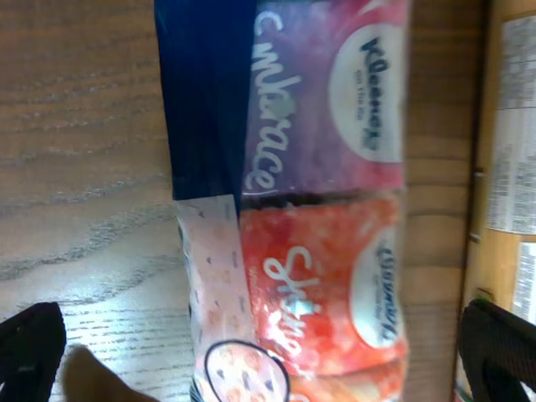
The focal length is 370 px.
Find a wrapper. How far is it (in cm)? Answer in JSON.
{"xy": [285, 125], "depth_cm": 9.5}
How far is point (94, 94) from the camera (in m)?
0.147
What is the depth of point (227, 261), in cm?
10.0
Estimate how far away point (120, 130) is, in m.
0.150
